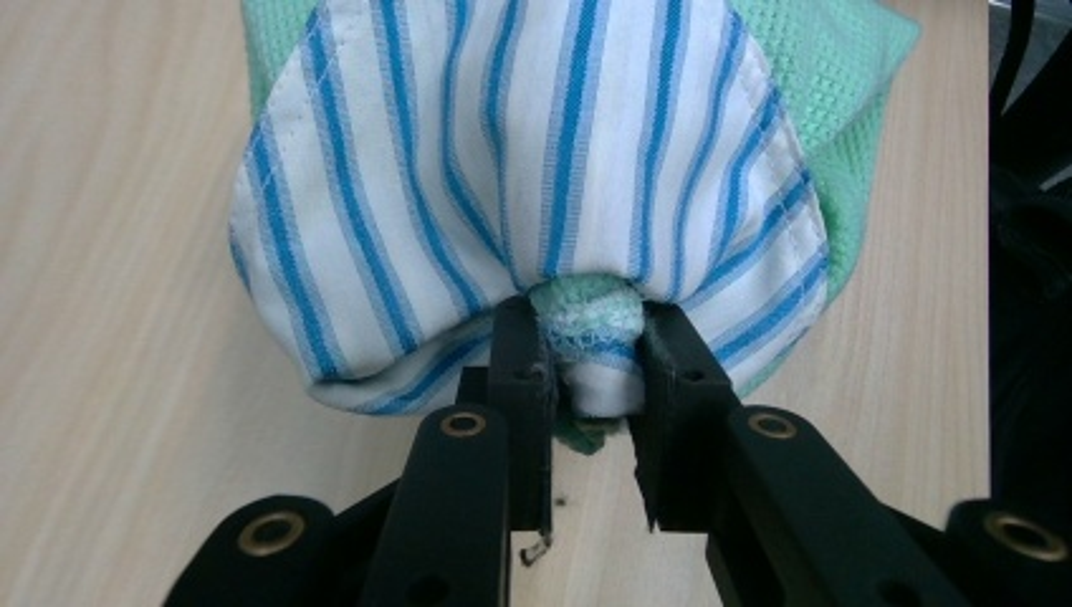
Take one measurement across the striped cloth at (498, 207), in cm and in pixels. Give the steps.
Physical size ~ 10.1 cm
Edges: (233, 207), (817, 207)
Size in the image = 817 - 233 = 584 px
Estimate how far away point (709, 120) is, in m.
0.086
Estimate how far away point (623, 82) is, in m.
0.081
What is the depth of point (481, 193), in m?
0.091
